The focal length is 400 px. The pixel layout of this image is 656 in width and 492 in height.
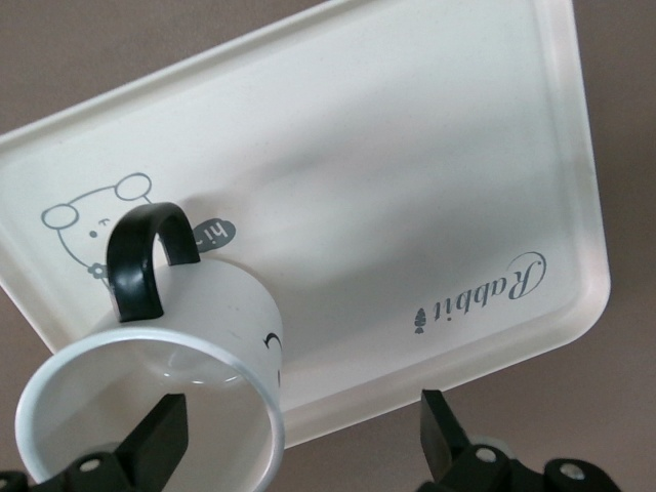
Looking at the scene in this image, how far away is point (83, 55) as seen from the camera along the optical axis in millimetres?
181

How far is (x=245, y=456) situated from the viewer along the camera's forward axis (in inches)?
7.07

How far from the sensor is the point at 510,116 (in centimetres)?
20.5

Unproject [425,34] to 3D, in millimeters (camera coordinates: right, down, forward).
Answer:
(45, -104, 189)

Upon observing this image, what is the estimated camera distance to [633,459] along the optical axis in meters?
0.29

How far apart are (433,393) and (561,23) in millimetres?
184

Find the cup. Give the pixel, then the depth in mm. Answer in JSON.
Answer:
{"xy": [220, 308], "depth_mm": 164}

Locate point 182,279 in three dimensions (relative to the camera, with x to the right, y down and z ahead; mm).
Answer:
(-67, 13, 180)

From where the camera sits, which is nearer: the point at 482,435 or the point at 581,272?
the point at 581,272

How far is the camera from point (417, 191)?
0.21m

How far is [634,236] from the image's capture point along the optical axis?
0.23m

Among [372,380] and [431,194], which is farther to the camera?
[372,380]

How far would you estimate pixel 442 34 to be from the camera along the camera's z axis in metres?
0.19

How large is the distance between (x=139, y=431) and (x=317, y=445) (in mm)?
170

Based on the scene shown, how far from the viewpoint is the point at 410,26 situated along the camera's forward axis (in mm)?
188

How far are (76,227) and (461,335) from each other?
0.745 ft

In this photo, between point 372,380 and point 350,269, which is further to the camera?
point 372,380

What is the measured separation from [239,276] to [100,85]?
0.366 ft
